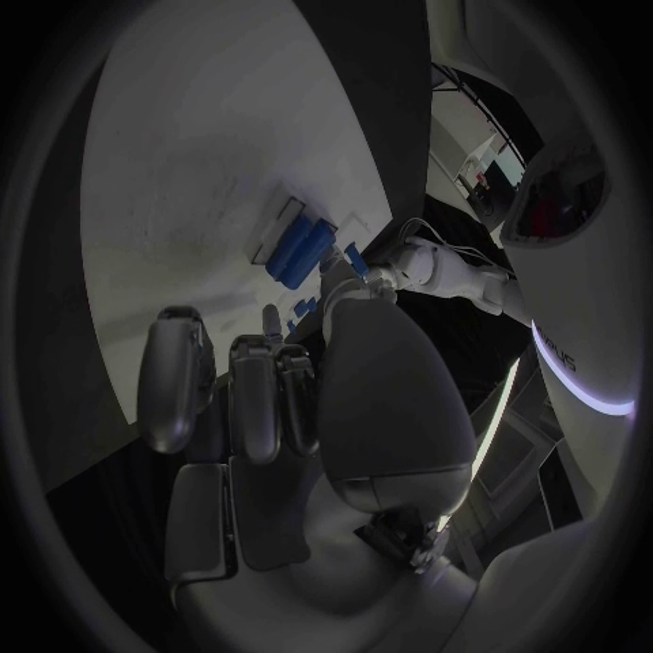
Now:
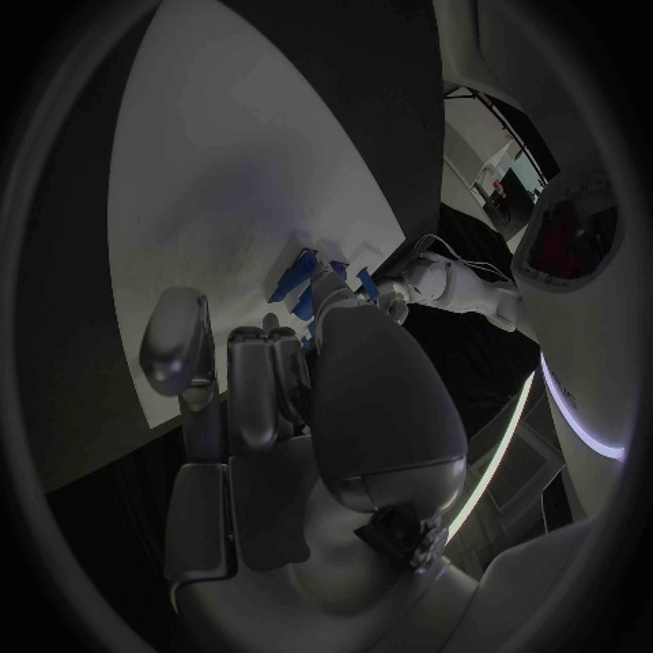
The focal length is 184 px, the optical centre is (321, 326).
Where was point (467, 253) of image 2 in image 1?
[452, 240]
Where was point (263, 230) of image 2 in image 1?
[248, 172]
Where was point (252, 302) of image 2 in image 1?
[234, 261]
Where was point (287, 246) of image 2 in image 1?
[274, 198]
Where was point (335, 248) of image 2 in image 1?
[324, 209]
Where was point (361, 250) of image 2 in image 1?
[349, 220]
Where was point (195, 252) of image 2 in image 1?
[172, 186]
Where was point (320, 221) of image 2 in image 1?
[309, 173]
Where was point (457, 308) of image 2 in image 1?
[444, 293]
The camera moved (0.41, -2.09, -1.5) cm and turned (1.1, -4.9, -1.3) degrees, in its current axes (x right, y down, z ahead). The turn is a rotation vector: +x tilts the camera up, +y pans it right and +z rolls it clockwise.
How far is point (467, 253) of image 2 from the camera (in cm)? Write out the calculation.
In image 1: (452, 240)
Lens distortion: too large to triangulate
Depth by eye ≈ 97.5 cm
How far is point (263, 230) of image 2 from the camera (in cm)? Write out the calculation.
In image 1: (248, 172)
Lens distortion: too large to triangulate
Depth by eye ≈ 10.2 cm
